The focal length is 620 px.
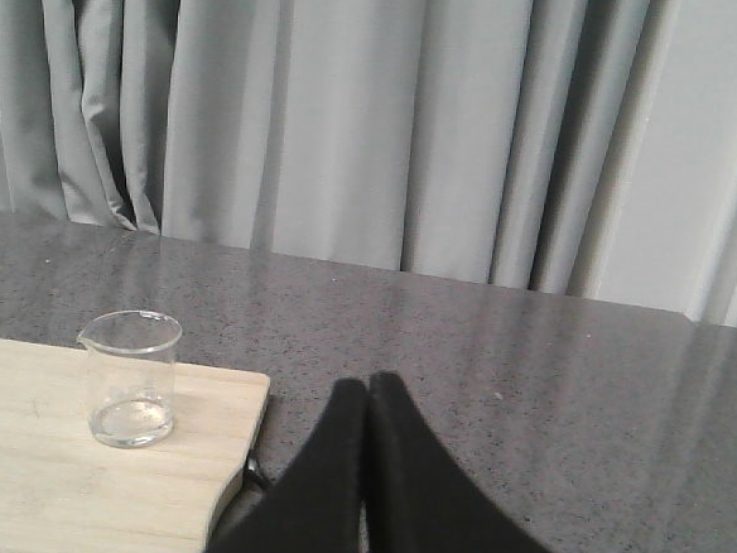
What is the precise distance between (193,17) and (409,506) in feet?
2.288

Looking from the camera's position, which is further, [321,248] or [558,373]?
[321,248]

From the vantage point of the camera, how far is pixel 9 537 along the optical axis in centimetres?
27.6

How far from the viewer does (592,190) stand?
0.747m

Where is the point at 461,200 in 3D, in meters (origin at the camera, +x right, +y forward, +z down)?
(0.113, 0.748, -0.093)

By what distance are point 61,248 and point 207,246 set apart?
15.6 cm

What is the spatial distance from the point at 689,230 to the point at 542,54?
278 millimetres

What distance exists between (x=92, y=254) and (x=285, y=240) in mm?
225

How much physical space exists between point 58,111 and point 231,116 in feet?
0.627

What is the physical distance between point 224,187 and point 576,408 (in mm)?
482

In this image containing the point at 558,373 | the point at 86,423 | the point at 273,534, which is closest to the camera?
the point at 273,534

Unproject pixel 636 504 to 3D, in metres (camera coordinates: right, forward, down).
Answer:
(0.169, 0.398, 0.143)

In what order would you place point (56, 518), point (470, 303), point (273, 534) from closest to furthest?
point (273, 534), point (56, 518), point (470, 303)

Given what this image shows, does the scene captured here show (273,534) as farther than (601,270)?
No

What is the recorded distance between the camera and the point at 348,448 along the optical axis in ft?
0.287

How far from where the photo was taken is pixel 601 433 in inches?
18.60

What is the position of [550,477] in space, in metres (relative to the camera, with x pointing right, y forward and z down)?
(0.119, 0.411, 0.131)

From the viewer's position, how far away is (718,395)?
1.862 ft

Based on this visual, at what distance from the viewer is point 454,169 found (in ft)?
2.428

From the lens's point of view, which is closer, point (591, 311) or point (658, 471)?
point (658, 471)

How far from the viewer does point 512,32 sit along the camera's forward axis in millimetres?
679

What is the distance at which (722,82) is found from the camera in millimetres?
692

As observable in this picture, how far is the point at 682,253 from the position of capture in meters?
0.755
